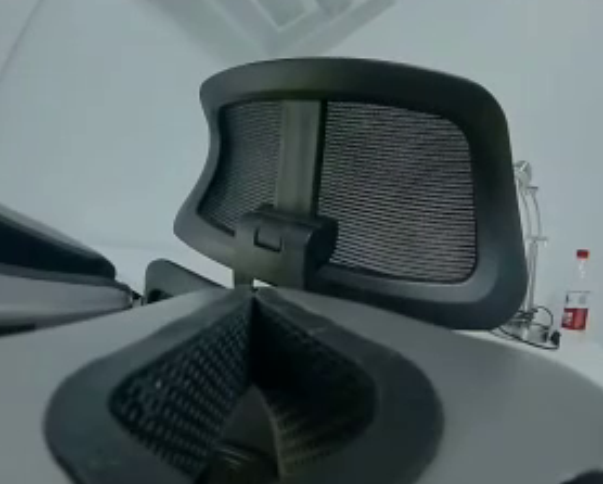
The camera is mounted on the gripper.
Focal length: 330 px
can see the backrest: yes
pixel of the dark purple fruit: can't see any dark purple fruit
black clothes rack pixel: no black clothes rack in this image
